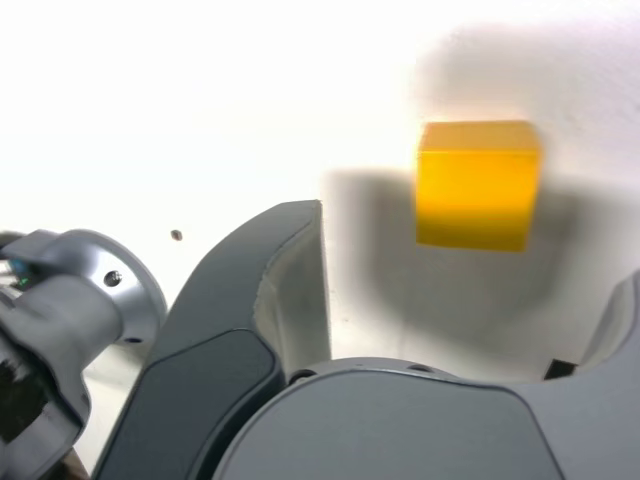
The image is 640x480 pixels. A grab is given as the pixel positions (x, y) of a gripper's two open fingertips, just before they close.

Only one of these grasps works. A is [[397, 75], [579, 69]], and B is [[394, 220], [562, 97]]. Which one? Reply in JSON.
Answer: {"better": "B", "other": "misses"}

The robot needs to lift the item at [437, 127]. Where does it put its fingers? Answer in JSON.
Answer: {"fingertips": [[396, 171], [555, 176]]}

